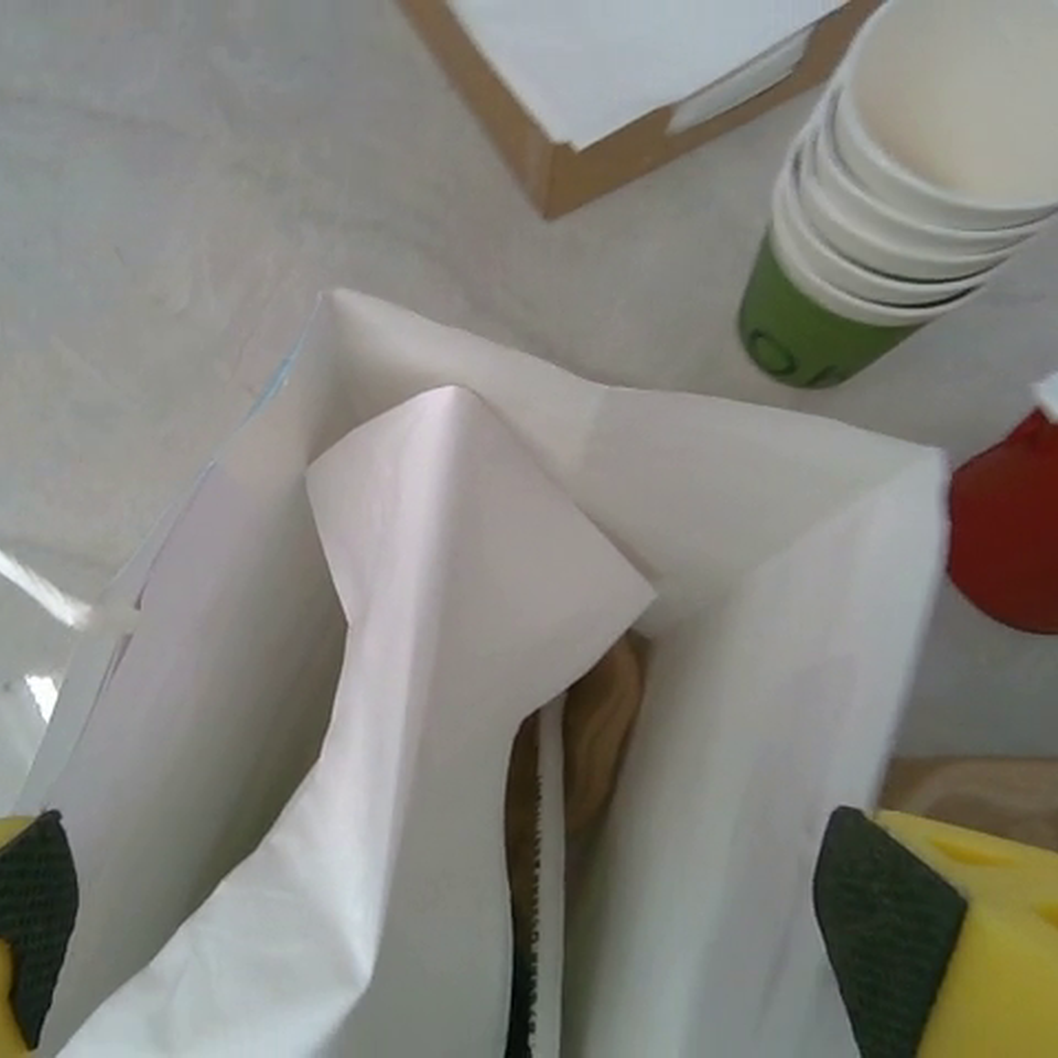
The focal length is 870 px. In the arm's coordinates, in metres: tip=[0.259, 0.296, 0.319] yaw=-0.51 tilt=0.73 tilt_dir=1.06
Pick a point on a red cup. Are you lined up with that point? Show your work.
Red cup: at (1048, 519)
Spot straight below the gripper: (448, 797)
Gap right in the image ≈ 0.231 m
Gap up in the image ≈ 0.099 m
Image right, in the arm's axes = (cos(yaw), sin(yaw)) = (cos(-0.51), sin(-0.51)) = (0.873, -0.488)
Image up, in the arm's axes = (-sin(yaw), cos(yaw)) = (0.488, 0.873)
Move = gap right × image right + gap up × image up = 0.231 × (0.873, -0.488) + 0.099 × (0.488, 0.873) = (0.250, -0.026) m
New position = tip + move = (0.259, 0.296) + (0.250, -0.026) = (0.509, 0.270) m
Distance to move = √(0.250² + (-0.026)²) = 0.251 m
Lined up (within 0.02 m)? 0.251 ≥ 0.02, so no
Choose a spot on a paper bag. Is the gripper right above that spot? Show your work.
Paper bag: at (770, 576)
Spot straight below the gripper: (448, 797)
Gap right in the image ≈ 0.076 m
Gap up in the image ≈ 0.052 m
Image right, in the arm's axes = (cos(yaw), sin(yaw)) = (cos(-0.51), sin(-0.51)) = (0.873, -0.488)
Image up, in the arm's axes = (-sin(yaw), cos(yaw)) = (0.488, 0.873)
Move = gap right × image right + gap up × image up = 0.076 × (0.873, -0.488) + 0.052 × (0.488, 0.873) = (0.092, 0.008) m
New position = tip + move = (0.259, 0.296) + (0.092, 0.008) = (0.351, 0.304) m
Distance to move = √(0.092² + 0.008²) = 0.092 m
Lined up (within 0.02 m)? 0.092 ≥ 0.02, so no
